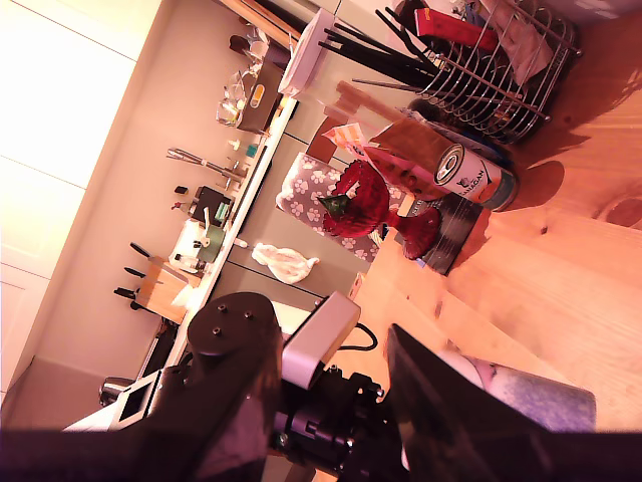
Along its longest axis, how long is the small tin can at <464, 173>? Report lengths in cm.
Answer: 9.7 cm
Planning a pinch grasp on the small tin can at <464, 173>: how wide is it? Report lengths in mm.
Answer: 49 mm
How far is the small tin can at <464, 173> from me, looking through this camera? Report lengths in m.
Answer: 0.537 m
